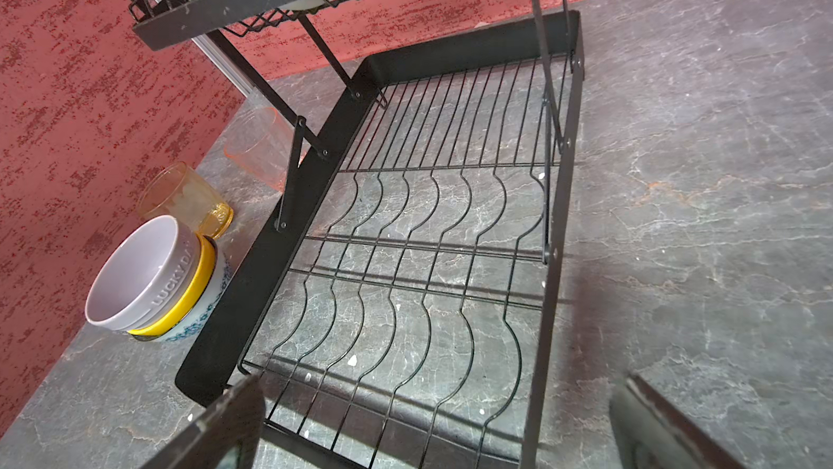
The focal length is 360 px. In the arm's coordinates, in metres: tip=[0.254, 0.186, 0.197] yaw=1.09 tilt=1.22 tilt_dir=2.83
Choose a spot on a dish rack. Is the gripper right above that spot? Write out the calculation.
Dish rack: at (384, 312)
Spot straight below the gripper: (555, 468)
Error right in the picture ≈ -0.129 m
Error up in the picture ≈ 0.117 m
Picture right, in the arm's axes = (cos(yaw), sin(yaw)) = (cos(1.09), sin(1.09)) = (0.462, 0.887)
Picture up, in the arm's axes = (-sin(yaw), cos(yaw)) = (-0.887, 0.462)
Move = error right * picture right + error up * picture up = -0.129 * (0.462, 0.887) + 0.117 * (-0.887, 0.462) = (-0.163, -0.060) m
Goal = tip + move = (0.254, 0.186) + (-0.163, -0.060) = (0.091, 0.126) m
Distance to move = sqrt((-0.163)^2 + (-0.060)^2) = 0.174 m
Lined up (within 0.02 m)? 0.174 >= 0.02, so no
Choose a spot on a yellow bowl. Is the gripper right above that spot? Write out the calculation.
Yellow bowl: at (205, 267)
Spot straight below the gripper: (555, 468)
Error right in the picture ≈ -0.316 m
Error up in the picture ≈ 0.173 m
Picture right, in the arm's axes = (cos(yaw), sin(yaw)) = (cos(1.09), sin(1.09)) = (0.462, 0.887)
Picture up, in the arm's axes = (-sin(yaw), cos(yaw)) = (-0.887, 0.462)
Move = error right * picture right + error up * picture up = -0.316 * (0.462, 0.887) + 0.173 * (-0.887, 0.462) = (-0.299, -0.200) m
Goal = tip + move = (0.254, 0.186) + (-0.299, -0.200) = (-0.045, -0.014) m
Distance to move = sqrt((-0.299)^2 + (-0.200)^2) = 0.360 m
Lined up (within 0.02 m)? 0.360 >= 0.02, so no
